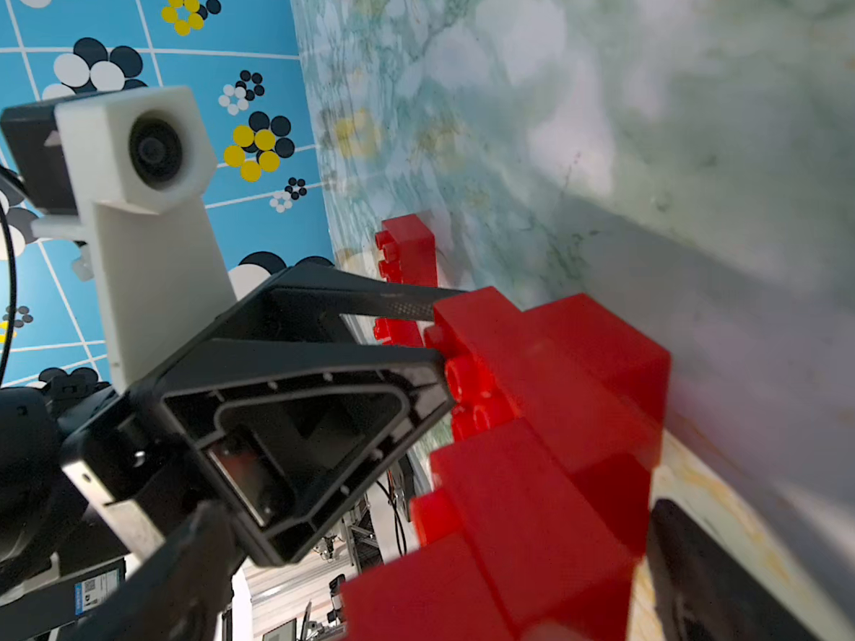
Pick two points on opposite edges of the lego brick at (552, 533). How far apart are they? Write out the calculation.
Real size ≈ 2.0 cm
Edge pixels: (489, 585), (589, 504)
Size in the image = √((589 − 489)² + (585 − 504)²) = 129 px
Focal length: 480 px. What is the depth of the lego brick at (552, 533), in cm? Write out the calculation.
Distance from the camera = focal length × real size ÷ size in the image = 480 × 2.0 ÷ 129 = 7.4 cm
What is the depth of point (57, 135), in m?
0.130
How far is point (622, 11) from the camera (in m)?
0.098
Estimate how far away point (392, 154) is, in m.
0.261
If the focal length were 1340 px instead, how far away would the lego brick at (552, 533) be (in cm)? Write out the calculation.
Distance from the camera = focal length × real size ÷ size in the image = 1340 × 2.0 ÷ 129 = 20.8 cm
